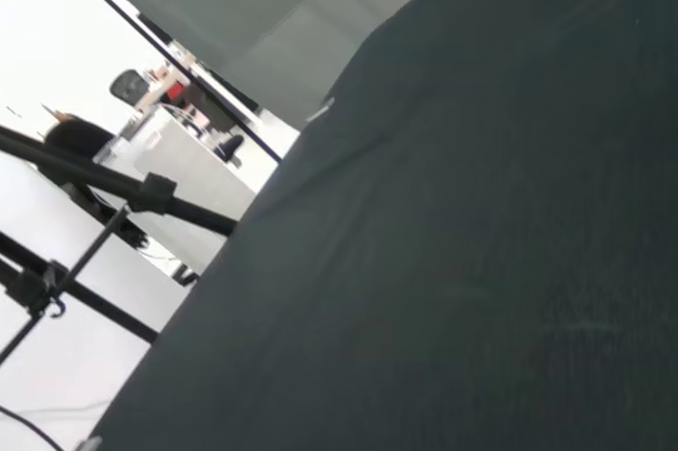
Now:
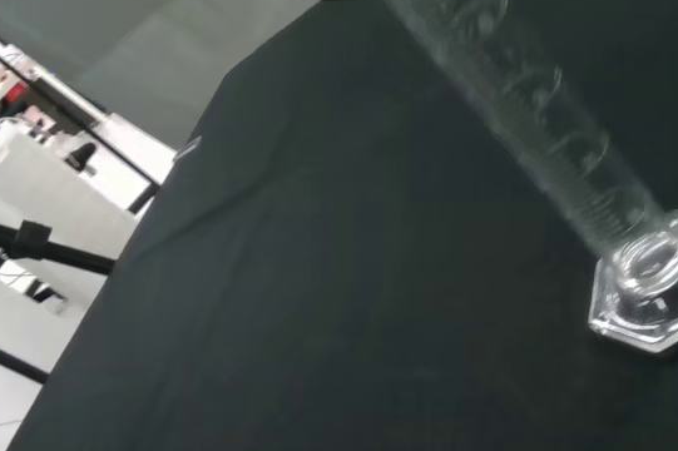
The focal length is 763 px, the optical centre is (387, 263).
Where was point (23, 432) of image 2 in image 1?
[128, 387]
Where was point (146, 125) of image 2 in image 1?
[288, 115]
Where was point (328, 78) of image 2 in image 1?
[478, 18]
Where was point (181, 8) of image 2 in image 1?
out of view
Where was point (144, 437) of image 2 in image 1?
[243, 395]
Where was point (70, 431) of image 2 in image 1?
[172, 387]
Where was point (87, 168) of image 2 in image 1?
[233, 159]
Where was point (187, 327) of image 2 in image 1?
[300, 280]
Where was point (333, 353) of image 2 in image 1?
[467, 303]
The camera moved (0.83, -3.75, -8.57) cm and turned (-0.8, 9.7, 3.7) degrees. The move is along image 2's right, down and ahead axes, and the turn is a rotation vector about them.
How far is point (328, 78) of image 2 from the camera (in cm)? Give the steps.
In image 1: (478, 18)
Lens distortion: small
Without the rotation = (478, 18) rotated by (0.8, -9.7, -3.7) degrees = (332, 6)
Disparity in y = 6 − 78 = -72 px
Pixels from centre = 6 − 263 = -257 px
Depth = (focal length × move down − pixels from centre × move ahead) ÷ disparity = (763 × (-3.75) − (-257) × (-8.57)) ÷ (-72) = (-2861.25 − 2202.49) ÷ (-72) = -5063.74 ÷ (-72) = 70.3 cm
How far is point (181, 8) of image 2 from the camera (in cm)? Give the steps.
In image 1: out of view, so can't triangulate
Depth ≈ 204.1 cm
